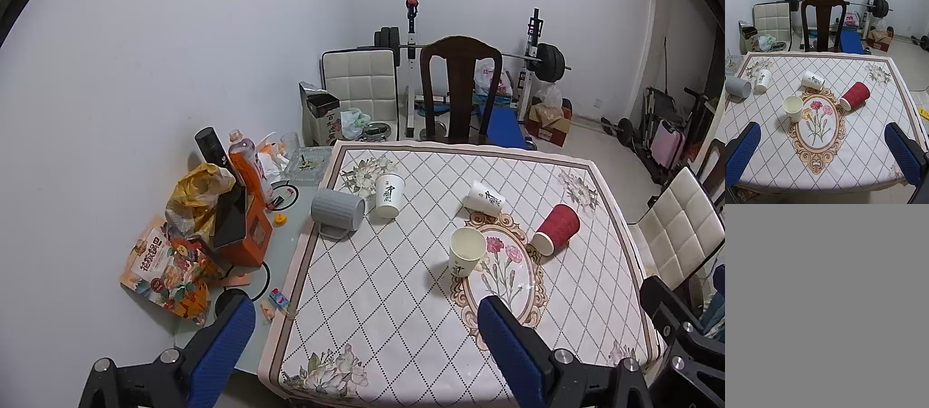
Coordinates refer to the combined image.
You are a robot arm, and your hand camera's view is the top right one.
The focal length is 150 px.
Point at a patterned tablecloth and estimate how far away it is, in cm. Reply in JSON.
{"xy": [860, 146], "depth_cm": 49.9}
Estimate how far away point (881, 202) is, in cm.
80.8
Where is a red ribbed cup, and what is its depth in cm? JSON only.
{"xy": [855, 96], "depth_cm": 58.4}
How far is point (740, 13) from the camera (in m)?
1.10
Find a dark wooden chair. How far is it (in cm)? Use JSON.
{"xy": [823, 25], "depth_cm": 137.1}
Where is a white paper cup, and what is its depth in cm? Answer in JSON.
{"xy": [813, 80], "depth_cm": 64.7}
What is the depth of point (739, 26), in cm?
113.4
